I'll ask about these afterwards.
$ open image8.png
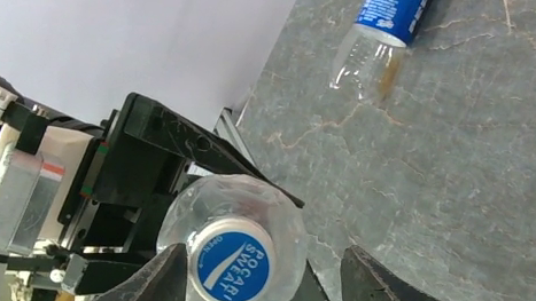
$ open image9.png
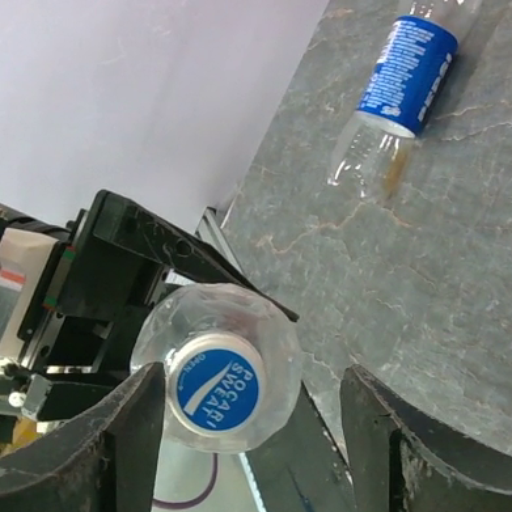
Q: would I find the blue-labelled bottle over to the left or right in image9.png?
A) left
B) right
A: B
